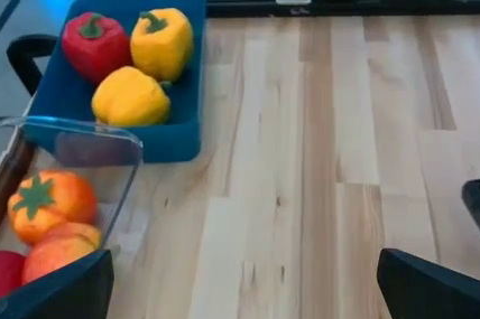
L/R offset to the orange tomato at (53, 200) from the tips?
0.153 meters left
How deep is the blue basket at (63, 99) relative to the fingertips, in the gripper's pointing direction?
0.371 meters
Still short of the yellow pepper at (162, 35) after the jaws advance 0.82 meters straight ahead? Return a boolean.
False
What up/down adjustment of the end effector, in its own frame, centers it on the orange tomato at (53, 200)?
0.052 meters down
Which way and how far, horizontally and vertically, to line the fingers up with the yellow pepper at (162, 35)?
0.070 meters left, 0.098 meters up
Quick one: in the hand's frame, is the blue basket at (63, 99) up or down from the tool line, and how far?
0.027 meters up
